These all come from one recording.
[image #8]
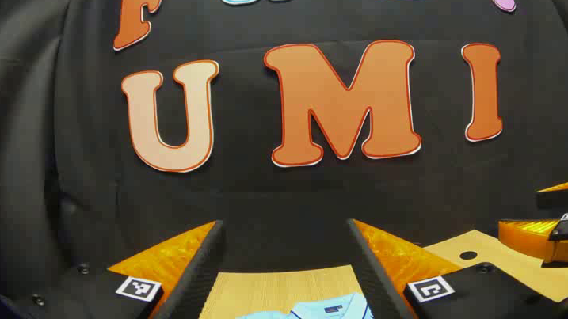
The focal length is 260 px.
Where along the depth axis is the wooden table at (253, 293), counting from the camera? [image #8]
586 millimetres

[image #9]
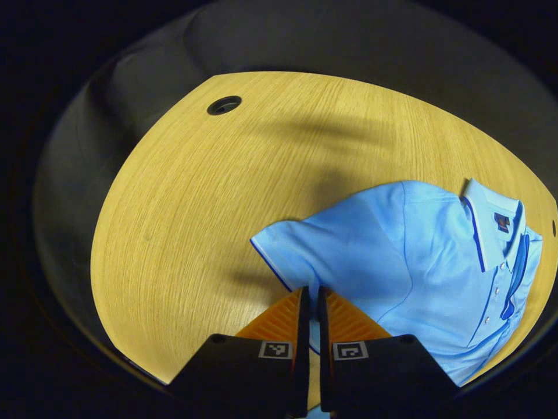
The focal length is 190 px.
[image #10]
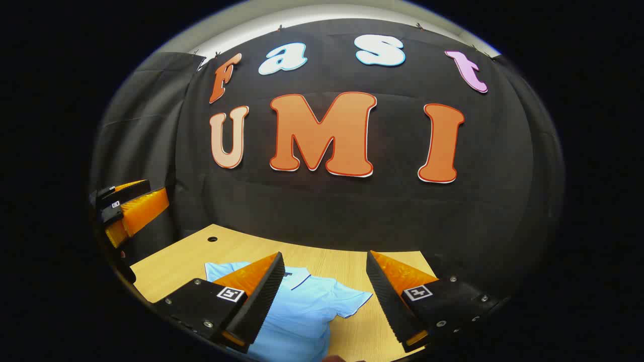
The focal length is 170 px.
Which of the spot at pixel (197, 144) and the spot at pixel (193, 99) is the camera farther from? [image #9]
the spot at pixel (193, 99)

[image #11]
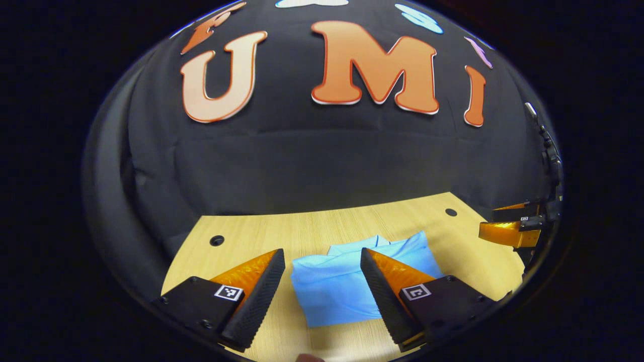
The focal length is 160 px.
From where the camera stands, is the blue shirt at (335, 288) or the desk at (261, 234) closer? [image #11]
the blue shirt

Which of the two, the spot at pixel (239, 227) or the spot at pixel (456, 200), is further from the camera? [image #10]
the spot at pixel (239, 227)

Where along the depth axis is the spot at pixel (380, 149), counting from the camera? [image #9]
172 millimetres

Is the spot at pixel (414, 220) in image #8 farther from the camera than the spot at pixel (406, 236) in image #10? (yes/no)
yes

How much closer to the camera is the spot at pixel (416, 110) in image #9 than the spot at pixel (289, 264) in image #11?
158 millimetres

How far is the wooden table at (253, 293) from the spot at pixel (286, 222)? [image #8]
244 millimetres

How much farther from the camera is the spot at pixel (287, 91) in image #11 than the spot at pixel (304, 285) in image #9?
162 millimetres

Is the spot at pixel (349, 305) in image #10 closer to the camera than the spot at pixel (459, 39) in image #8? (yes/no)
yes

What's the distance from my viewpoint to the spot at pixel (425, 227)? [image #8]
652 millimetres

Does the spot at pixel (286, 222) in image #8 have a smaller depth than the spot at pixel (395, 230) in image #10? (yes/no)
no

